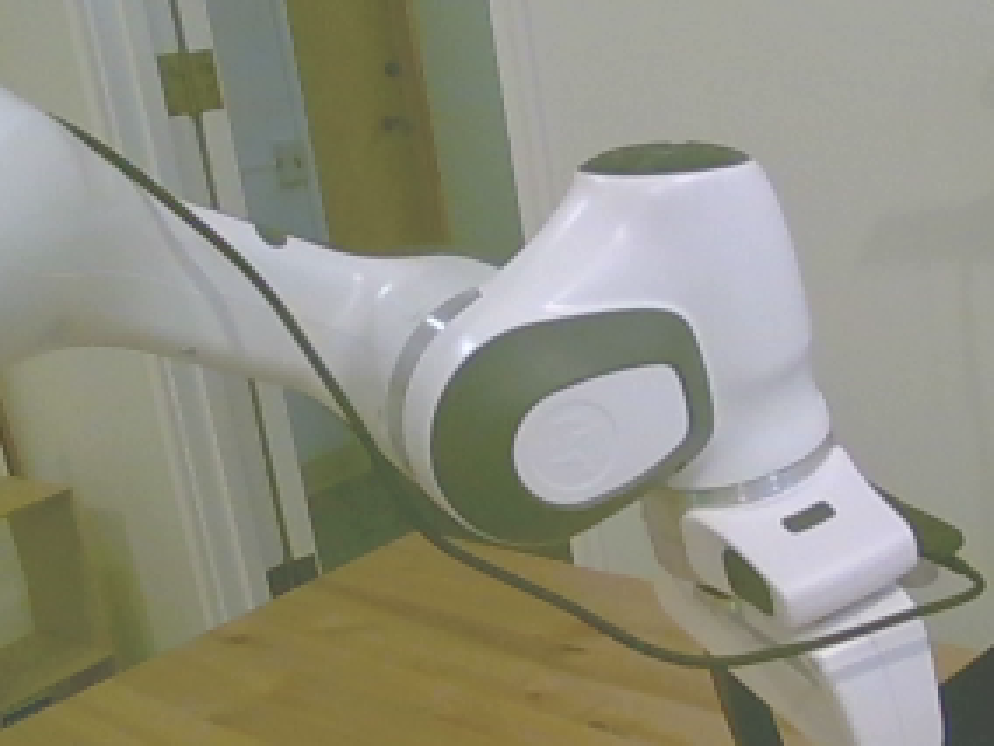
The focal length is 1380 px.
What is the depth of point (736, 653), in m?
0.633
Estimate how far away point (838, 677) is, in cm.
52.8
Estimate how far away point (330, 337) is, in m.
0.579
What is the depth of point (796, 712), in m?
0.592
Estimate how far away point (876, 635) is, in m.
0.534
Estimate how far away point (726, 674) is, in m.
0.680
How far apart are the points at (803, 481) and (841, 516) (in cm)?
2.2
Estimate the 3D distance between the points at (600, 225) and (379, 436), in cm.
12.8
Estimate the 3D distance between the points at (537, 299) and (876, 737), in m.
0.214
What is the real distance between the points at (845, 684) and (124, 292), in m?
0.308
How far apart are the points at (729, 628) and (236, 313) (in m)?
0.258
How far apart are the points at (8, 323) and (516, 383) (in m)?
0.164
